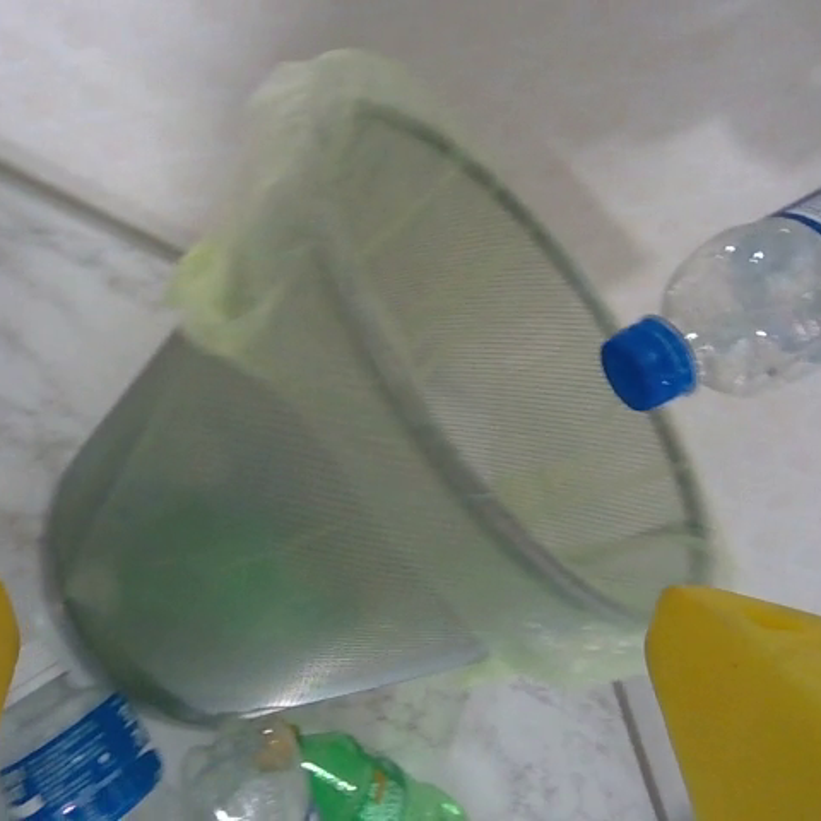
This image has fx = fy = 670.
**left/right + up/down from the gripper's centerline to the green bottle at (358, 785)
[inches] A rough figure will do. Number only. Count right and down as positive.**
[+1, +12]

**From where this photo was taken, how far away is the green bottle at (358, 785) in inches? A rough figure will do. Number only.**
15

